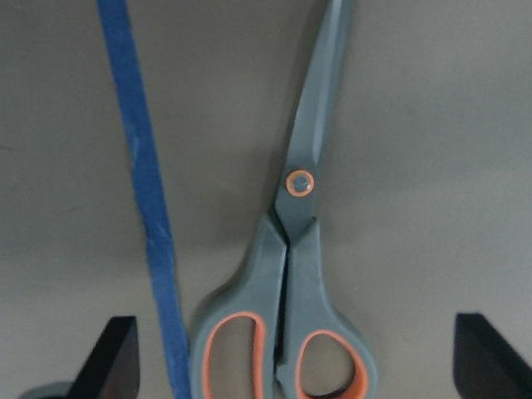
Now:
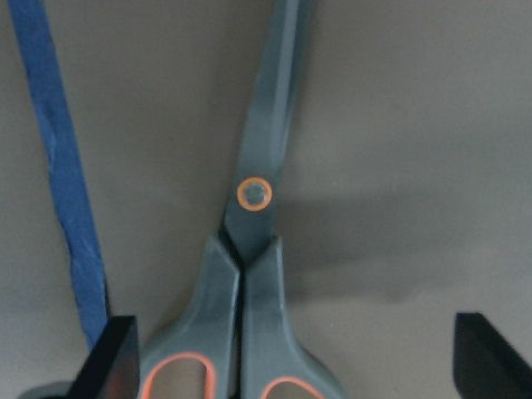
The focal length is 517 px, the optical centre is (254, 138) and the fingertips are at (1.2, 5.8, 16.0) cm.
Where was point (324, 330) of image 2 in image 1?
[349, 291]
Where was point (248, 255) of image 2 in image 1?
[293, 232]
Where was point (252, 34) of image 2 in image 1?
[299, 56]
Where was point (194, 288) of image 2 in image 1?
[248, 260]
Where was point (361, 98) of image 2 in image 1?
[384, 106]
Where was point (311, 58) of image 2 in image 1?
[345, 75]
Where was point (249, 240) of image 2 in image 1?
[294, 220]
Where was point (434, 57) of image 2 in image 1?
[441, 73]
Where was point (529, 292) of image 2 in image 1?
[512, 259]
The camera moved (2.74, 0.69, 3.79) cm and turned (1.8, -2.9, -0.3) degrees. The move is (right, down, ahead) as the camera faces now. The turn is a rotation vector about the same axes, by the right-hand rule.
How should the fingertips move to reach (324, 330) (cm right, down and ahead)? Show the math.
Match in image 1: (349, 291)
Lens distortion: small
Corrected for the turn = (349, 291) rotated by (-1.8, 2.9, 0.3) degrees = (377, 311)
Parallax in x = 377 - 324 = 53 px
Pixels from centre = 377 - 254 = 123 px
Depth = (focal length * move right - pixels from centre * move ahead) / parallax = (517 * 2.74 - 123 * 3.79) / 53 = (1416.58 - 466.17) / 53 = 950.41 / 53 = 17.9 cm
Right of the camera = (x - centre x) * depth / focal length = (324 - 254) * 17.9 / 517 = 2.4 cm
Down from the camera = (y - centre y) * depth / focal length = (330 - 138) * 17.9 / 517 = 6.6 cm
Offset = (right, down, depth) - fingertips = (2.4, 6.6, 17.9) - (1.2, 5.8, 16.0) = (1.2, 0.8, 1.9) cm
Is that point where the fingertips would close? no
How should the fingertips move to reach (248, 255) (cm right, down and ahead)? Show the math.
Match in image 1: (293, 232)
Lens distortion: small
Corrected for the turn = (293, 232) rotated by (-1.8, 2.9, 0.3) degrees = (319, 250)
Parallax in x = 319 - 248 = 71 px
Pixels from centre = 319 - 254 = 65 px
Depth = (focal length * move right - pixels from centre * move ahead) / parallax = (517 * 2.74 - 65 * 3.79) / 71 = (1416.58 - 246.35) / 71 = 1170.23 / 71 = 16.5 cm
Right of the camera = (x - centre x) * depth / focal length = (248 - 254) * 16.5 / 517 = -0.2 cm
Down from the camera = (y - centre y) * depth / focal length = (255 - 138) * 16.5 / 517 = 3.7 cm
Offset = (right, down, depth) - fingertips = (-0.2, 3.7, 16.5) - (1.2, 5.8, 16.0) = (-1.4, -2.1, 0.5) cm
Is that point where the fingertips would close? no
